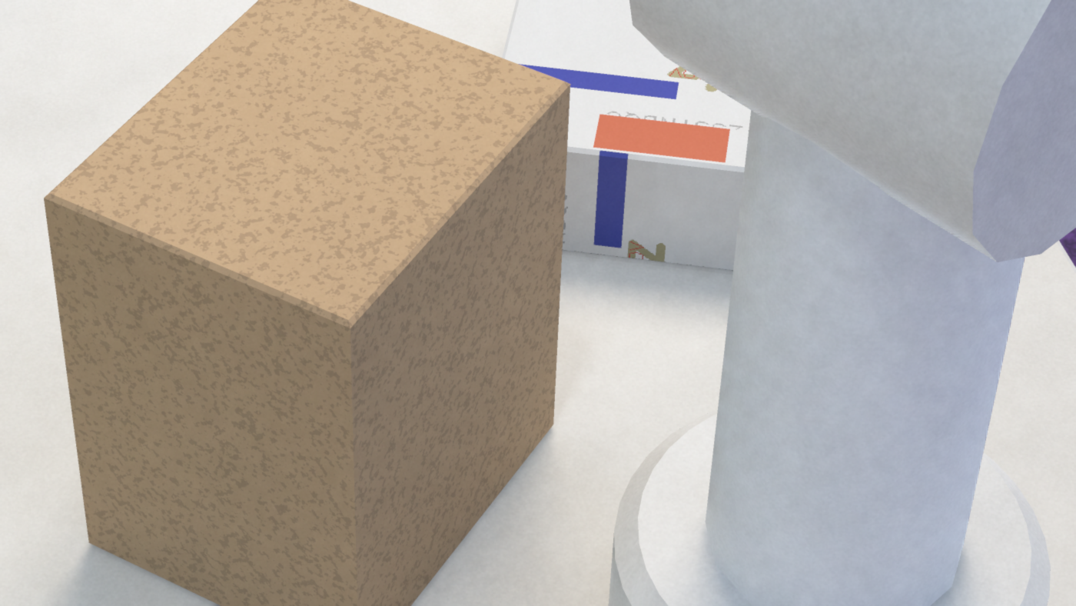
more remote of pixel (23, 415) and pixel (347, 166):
pixel (23, 415)
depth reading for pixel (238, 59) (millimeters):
467
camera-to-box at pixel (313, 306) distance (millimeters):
421
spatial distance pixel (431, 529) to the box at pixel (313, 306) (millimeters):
78
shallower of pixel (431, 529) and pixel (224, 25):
pixel (431, 529)
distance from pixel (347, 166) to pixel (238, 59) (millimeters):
35
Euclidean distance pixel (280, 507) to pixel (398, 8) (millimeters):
196
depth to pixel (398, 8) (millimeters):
625
